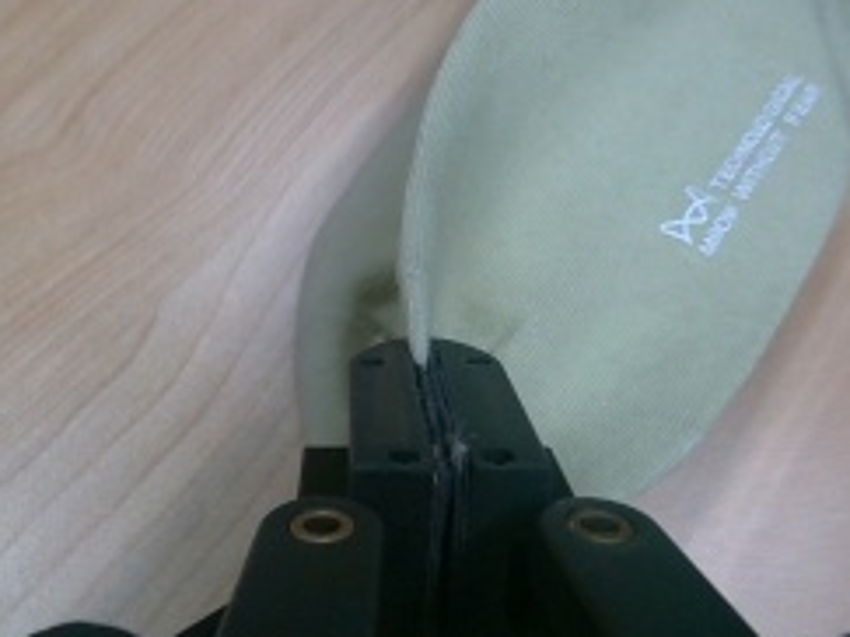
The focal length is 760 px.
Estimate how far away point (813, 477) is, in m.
0.150
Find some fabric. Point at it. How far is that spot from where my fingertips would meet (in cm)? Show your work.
Where the fingertips would meet: at (411, 432), depth ≈ 11.4 cm
Fabric: at (634, 187), depth ≈ 13.3 cm
Forward = object depth − fingertip depth = 13.3 − 11.4 = 1.9 cm
Right of the fingertips ≈ 4.1 cm
Down from the fingertips ≈ -4.2 cm
Straight-line distance = √(forward² + right² + down²) = √(1.9² + 4.1² + (-4.2)²) = 6.2 cm
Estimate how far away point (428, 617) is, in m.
0.080
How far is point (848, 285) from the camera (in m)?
0.167
